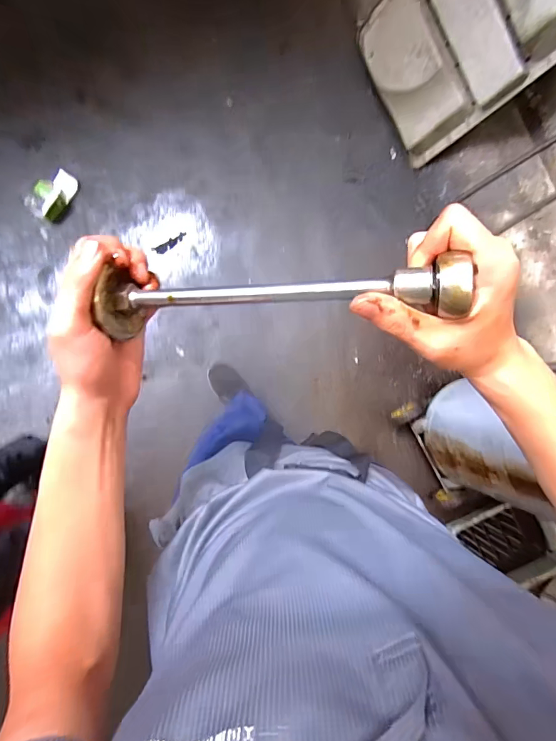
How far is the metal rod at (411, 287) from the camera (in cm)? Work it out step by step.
Edges: (92, 302), (475, 290)
Actual span ~ 27.0 cm
Span in pixels = sqrt((475 - 92)**2 + (302 - 290)**2) = 383 px
Focal length ~ 420 px
Distance from the camera = focal length * actual span / span in pixels = 420 * 27.0 / 383 = 29.6 cm
